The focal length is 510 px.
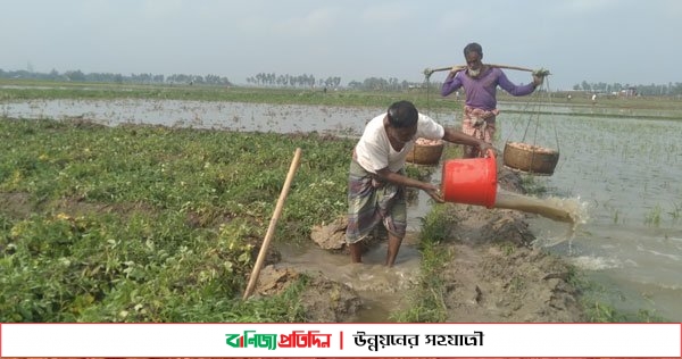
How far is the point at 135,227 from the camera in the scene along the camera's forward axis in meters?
4.17

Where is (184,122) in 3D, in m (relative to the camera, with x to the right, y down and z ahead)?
(-5.15, -1.89, 16.70)

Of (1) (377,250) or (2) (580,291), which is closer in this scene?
(2) (580,291)

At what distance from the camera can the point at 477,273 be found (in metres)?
3.86

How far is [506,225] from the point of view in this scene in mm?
4773

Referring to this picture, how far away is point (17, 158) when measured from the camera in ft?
22.0

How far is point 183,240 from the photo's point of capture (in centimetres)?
424

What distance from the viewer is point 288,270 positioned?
3533 millimetres

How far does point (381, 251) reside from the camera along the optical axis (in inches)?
181

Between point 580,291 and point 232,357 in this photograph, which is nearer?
point 232,357

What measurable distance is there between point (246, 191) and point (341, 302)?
2.85 meters

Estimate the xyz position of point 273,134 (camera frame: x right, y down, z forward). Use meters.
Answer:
(-1.49, -0.99, 11.16)

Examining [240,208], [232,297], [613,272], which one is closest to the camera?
[232,297]

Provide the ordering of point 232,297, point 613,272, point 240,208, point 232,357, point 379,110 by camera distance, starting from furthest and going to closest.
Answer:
1. point 379,110
2. point 240,208
3. point 613,272
4. point 232,297
5. point 232,357

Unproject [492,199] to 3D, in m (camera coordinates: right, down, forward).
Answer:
(1.13, 0.15, 3.76)

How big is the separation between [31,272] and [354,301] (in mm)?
2029

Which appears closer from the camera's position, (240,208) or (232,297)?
(232,297)

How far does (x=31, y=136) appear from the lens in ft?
30.3

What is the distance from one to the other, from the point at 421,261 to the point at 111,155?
5.45 meters

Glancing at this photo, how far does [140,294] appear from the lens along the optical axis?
300cm

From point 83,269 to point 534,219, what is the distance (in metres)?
4.50

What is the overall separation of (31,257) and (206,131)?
826cm

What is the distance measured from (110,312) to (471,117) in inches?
180
